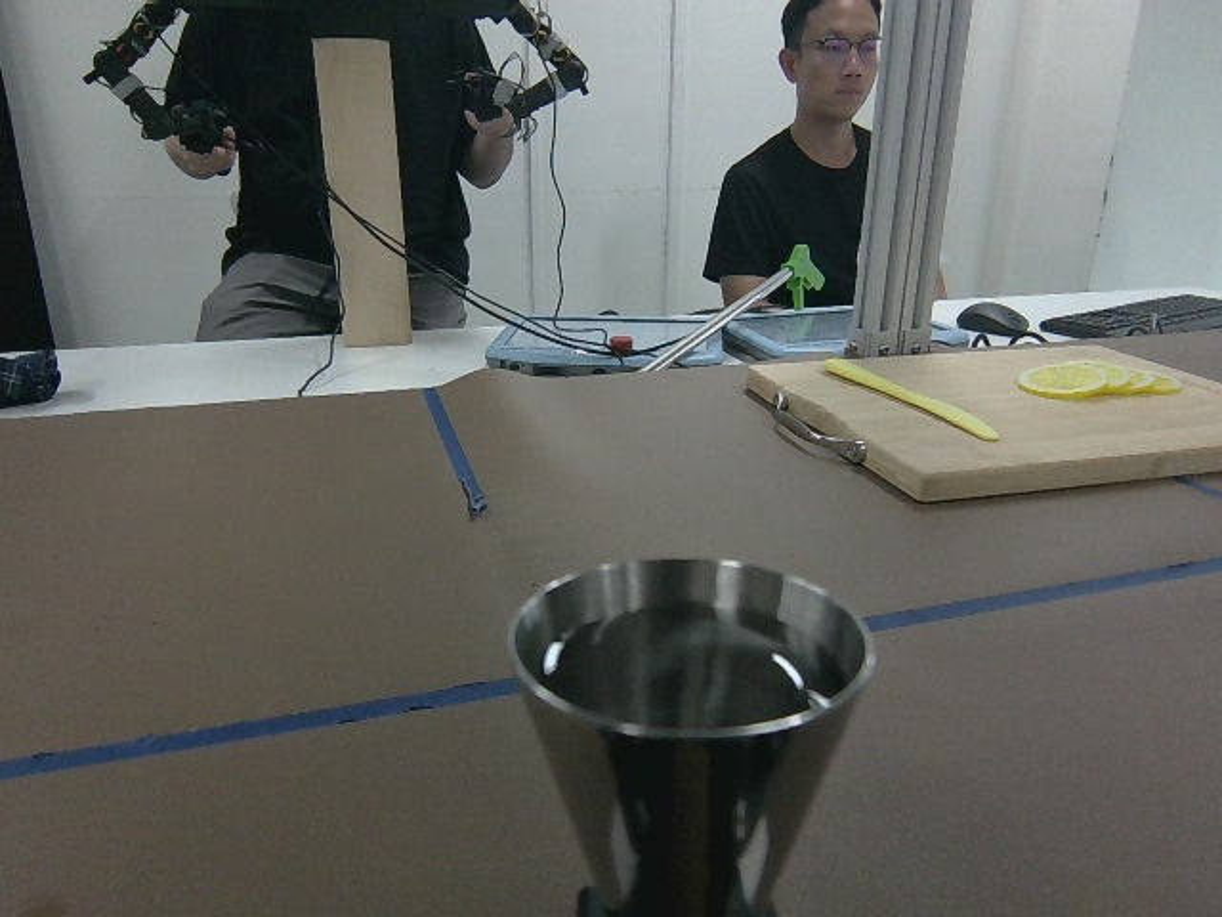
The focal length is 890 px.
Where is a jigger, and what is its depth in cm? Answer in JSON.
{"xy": [692, 711], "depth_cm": 13.8}
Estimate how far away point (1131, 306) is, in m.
1.475
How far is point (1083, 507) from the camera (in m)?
0.480
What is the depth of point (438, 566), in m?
0.410
